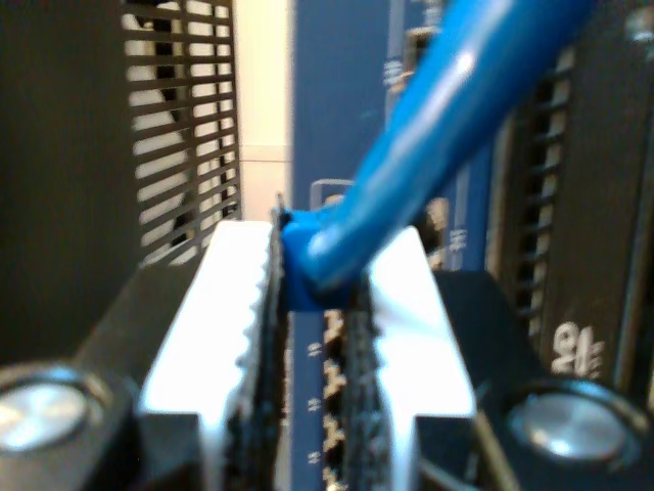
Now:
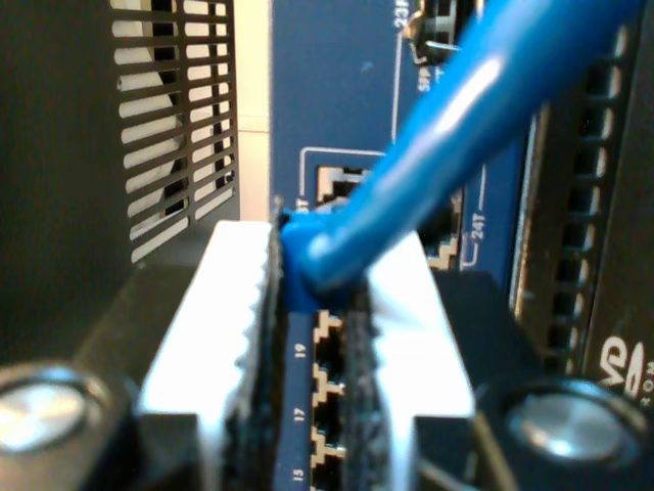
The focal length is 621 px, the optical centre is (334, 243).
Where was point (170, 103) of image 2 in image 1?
[178, 140]
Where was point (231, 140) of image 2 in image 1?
[235, 171]
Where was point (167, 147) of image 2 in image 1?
[177, 180]
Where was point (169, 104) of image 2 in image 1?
[178, 141]
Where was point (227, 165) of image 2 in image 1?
[231, 195]
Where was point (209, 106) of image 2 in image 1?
[215, 141]
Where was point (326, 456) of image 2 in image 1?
[337, 441]
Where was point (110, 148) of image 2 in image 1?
[126, 178]
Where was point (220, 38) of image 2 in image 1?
[224, 77]
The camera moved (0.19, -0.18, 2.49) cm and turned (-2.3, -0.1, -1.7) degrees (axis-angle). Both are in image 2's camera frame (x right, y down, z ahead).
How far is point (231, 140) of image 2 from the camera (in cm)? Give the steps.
Same point in image 1: (235, 171)
Lens distortion: small
Without the rotation = (235, 171) rotated by (2.3, 0.1, 1.7) degrees = (238, 143)
Shift in x = 238 - 231 = 7 px, too small to triangulate
Depth by eye: about 51.0 cm
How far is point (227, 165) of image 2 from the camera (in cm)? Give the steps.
Same point in image 1: (231, 195)
Lens distortion: small
Without the rotation = (231, 195) rotated by (2.3, 0.1, 1.7) degrees = (234, 167)
Shift in x = 234 - 227 = 7 px, too small to triangulate
Depth by eye: about 50.5 cm
